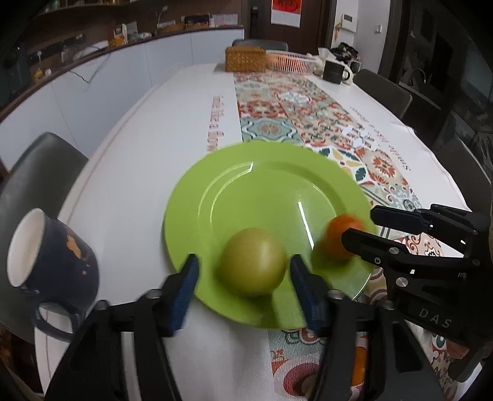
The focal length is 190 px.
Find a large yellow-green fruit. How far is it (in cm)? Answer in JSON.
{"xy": [254, 259], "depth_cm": 11.8}
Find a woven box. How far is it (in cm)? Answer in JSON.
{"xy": [242, 59], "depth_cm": 55.2}
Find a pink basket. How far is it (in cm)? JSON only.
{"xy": [288, 61], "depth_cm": 58.2}
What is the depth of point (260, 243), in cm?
12.4
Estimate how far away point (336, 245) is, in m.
0.143
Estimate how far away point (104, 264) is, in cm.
15.8
